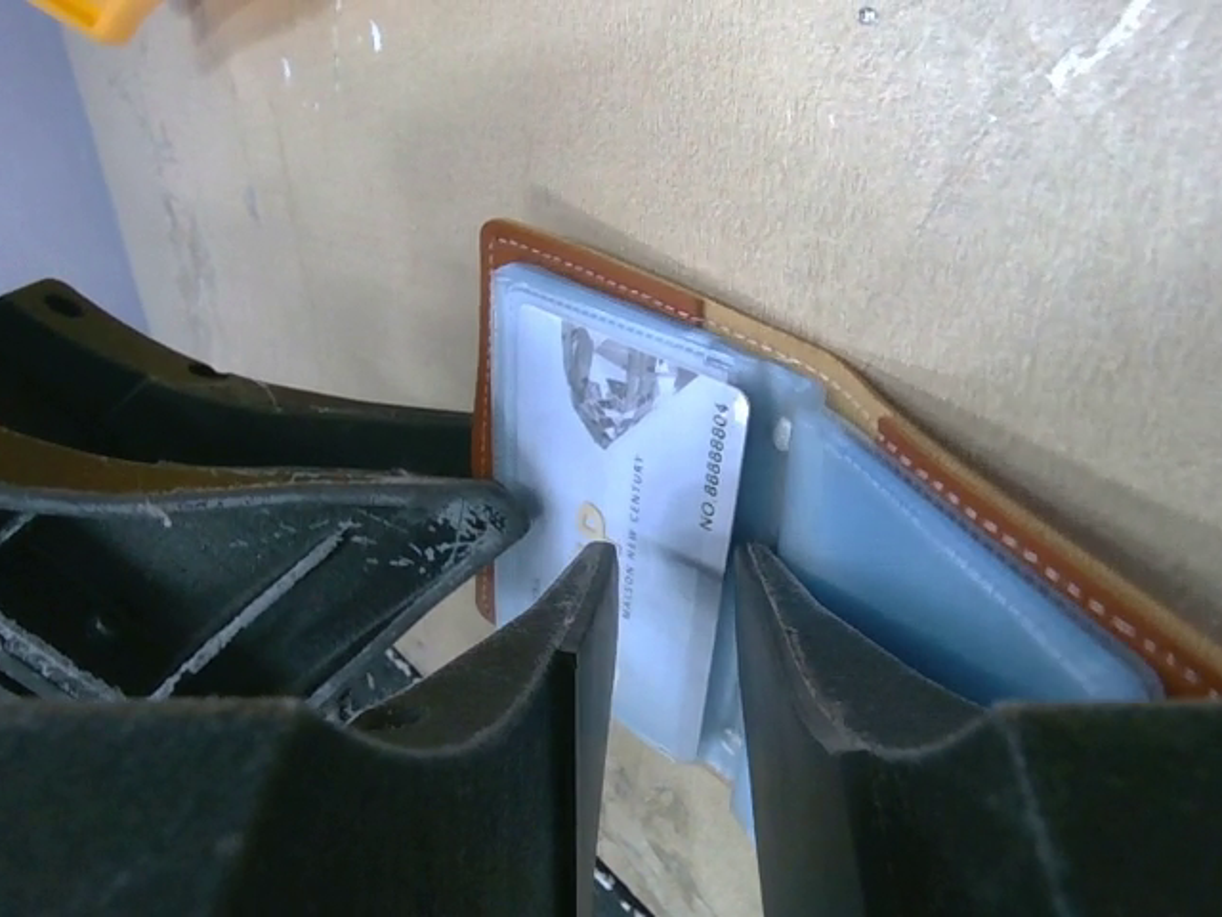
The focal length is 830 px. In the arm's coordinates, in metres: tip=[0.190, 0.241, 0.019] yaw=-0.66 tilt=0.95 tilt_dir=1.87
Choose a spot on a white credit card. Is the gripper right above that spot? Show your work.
White credit card: at (621, 440)
Going straight down, the gripper lands at: (682, 554)
Error right in the picture ≈ -0.015 m
Error up in the picture ≈ 0.019 m
Picture right, in the arm's axes = (cos(yaw), sin(yaw)) = (cos(-0.66), sin(-0.66)) = (0.790, -0.613)
Picture up, in the arm's axes = (-sin(yaw), cos(yaw)) = (0.613, 0.790)
Move = error right × picture right + error up × picture up = -0.015 × (0.790, -0.613) + 0.019 × (0.613, 0.790) = (0.000, 0.024) m
Goal = tip + move = (0.190, 0.241) + (0.000, 0.024) = (0.190, 0.265) m
Length of the move = √(0.000² + 0.024²) = 0.024 m
Lined up (within 0.02 m)? 0.024 ≥ 0.02, so no
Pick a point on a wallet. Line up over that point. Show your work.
Wallet: at (915, 549)
Going straight down, the gripper lands at: (682, 554)
Error right in the picture ≈ 0.045 m
Error up in the picture ≈ 0.019 m
Picture right, in the arm's axes = (cos(yaw), sin(yaw)) = (cos(-0.66), sin(-0.66)) = (0.790, -0.613)
Picture up, in the arm's axes = (-sin(yaw), cos(yaw)) = (0.613, 0.790)
Move = error right × picture right + error up × picture up = 0.045 × (0.790, -0.613) + 0.019 × (0.613, 0.790) = (0.047, -0.013) m
Goal = tip + move = (0.190, 0.241) + (0.047, -0.013) = (0.237, 0.228) m
Length of the move = √(0.047² + (-0.013)²) = 0.049 m
Lined up before moving (within 0.02 m)? 0.049 ≥ 0.02, so no
